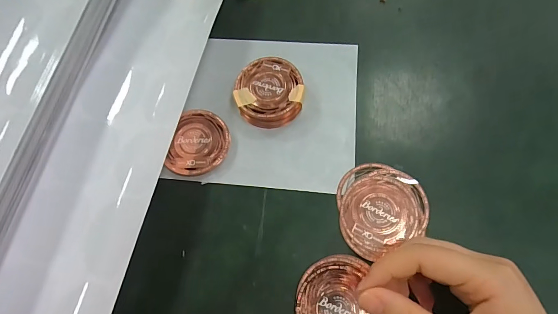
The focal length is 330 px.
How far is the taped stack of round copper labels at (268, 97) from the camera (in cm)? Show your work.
Endpoints: (232, 92), (304, 92)
Real size ≈ 6.4 cm
Size in the image = 304 − 232 = 72 px
Distance = focal length × real size ÷ size in the image = 330 × 6.4 ÷ 72 = 29.3 cm
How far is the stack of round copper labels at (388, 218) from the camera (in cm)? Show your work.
Endpoints: (374, 162), (374, 261)
Real size ≈ 8.0 cm
Size in the image = 261 − 162 = 99 px
Distance = focal length × real size ÷ size in the image = 330 × 8.0 ÷ 99 = 26.7 cm
